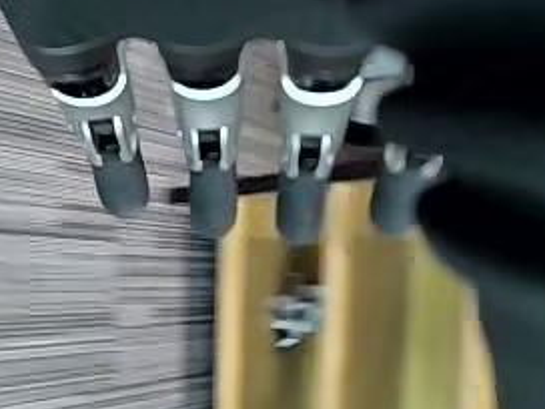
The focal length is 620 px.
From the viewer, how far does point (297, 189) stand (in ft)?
0.494

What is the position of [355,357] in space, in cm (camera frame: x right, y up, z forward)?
(10.8, -19.9, 78.7)

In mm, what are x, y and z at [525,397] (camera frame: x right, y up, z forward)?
(36, -27, 83)

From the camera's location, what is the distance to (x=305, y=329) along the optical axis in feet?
3.024

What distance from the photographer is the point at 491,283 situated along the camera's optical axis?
0.076 metres

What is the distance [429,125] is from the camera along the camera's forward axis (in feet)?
0.238

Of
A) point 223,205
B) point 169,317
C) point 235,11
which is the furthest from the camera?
point 169,317

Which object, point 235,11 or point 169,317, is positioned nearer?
point 235,11

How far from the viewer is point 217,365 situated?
3.176 ft

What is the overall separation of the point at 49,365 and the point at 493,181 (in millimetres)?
775

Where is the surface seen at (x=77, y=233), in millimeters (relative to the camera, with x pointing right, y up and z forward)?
(-245, -39, 801)

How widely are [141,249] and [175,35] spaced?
808mm

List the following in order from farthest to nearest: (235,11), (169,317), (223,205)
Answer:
(169,317) → (223,205) → (235,11)

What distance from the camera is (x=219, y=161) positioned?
0.157 m

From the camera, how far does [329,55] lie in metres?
0.101

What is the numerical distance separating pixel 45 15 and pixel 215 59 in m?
0.035

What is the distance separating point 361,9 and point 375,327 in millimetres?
785

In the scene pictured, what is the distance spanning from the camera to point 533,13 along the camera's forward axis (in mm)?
57

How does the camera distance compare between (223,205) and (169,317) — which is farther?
(169,317)

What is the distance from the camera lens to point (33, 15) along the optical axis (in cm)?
8.8

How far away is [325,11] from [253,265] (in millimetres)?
834

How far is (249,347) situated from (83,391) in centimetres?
23.7
